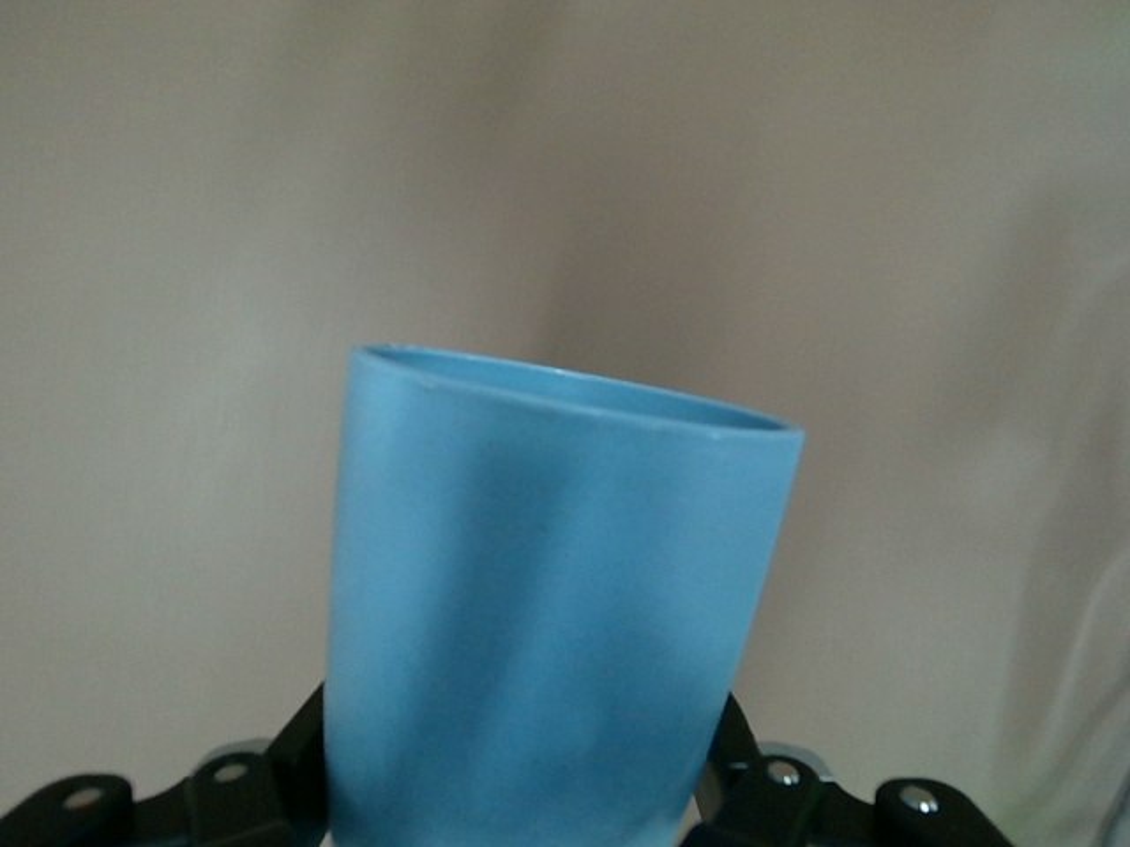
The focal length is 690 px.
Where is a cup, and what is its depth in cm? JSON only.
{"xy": [555, 533], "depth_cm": 8.8}
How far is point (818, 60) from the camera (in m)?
0.461
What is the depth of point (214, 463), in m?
0.372
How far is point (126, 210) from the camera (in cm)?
35.6
